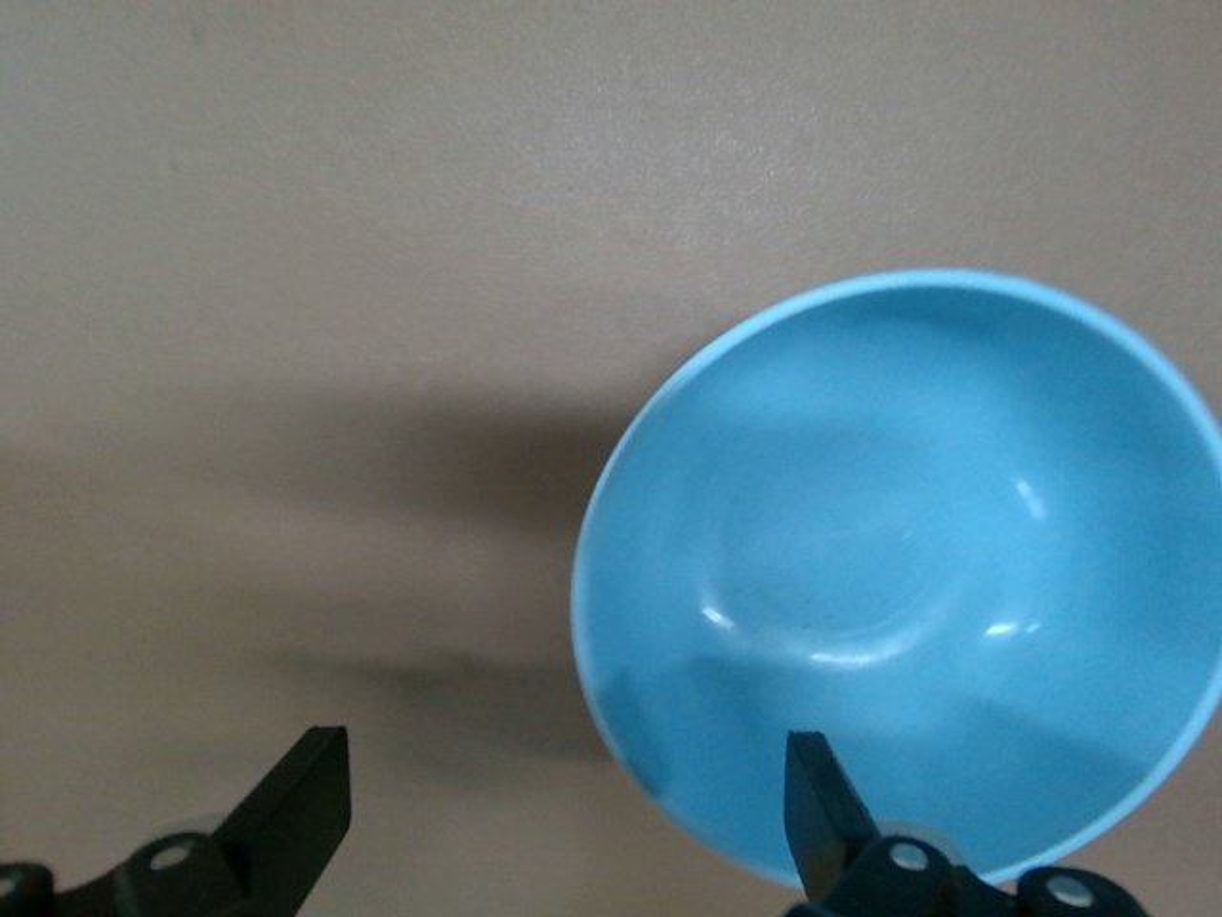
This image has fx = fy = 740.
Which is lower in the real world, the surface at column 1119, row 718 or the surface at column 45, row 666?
The surface at column 45, row 666
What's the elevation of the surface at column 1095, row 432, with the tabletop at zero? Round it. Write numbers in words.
Three centimetres
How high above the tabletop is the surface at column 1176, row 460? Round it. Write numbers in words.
Five centimetres
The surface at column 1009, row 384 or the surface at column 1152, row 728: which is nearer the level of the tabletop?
The surface at column 1009, row 384
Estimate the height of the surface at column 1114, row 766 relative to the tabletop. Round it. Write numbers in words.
Five centimetres
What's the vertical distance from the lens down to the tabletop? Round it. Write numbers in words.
Nineteen centimetres
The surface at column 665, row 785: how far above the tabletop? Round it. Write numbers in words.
Five centimetres
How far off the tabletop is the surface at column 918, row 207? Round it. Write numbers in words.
Zero centimetres
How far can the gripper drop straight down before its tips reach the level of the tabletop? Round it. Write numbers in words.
Five centimetres
